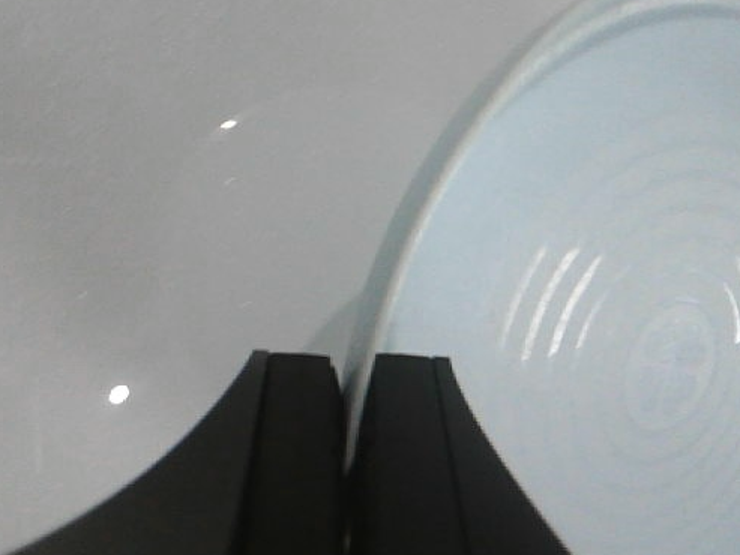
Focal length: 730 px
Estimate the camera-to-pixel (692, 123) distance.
about 14.9 cm
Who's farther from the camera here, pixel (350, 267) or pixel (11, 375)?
pixel (350, 267)
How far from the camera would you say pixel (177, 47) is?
about 20.7 cm
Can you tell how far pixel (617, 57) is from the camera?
about 13.7 cm
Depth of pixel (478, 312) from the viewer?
about 14.2 cm
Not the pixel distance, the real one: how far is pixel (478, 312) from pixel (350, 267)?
about 9.9 cm
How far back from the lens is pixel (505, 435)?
about 15.0 cm
